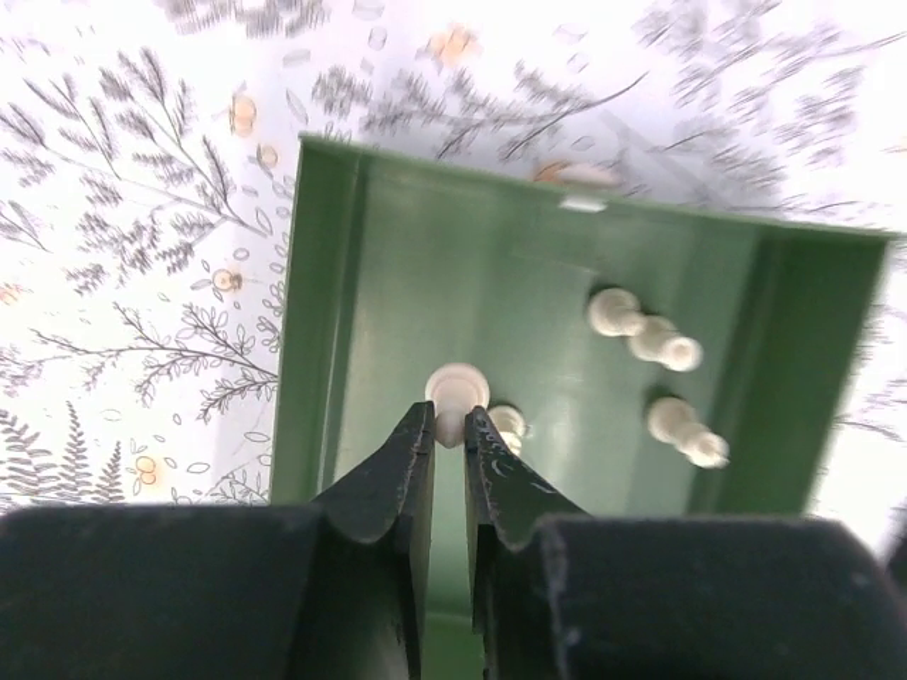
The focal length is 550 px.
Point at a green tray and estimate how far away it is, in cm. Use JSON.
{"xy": [427, 265], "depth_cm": 23.0}
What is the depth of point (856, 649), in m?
0.029
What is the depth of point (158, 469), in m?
0.251
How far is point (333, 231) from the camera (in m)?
0.216
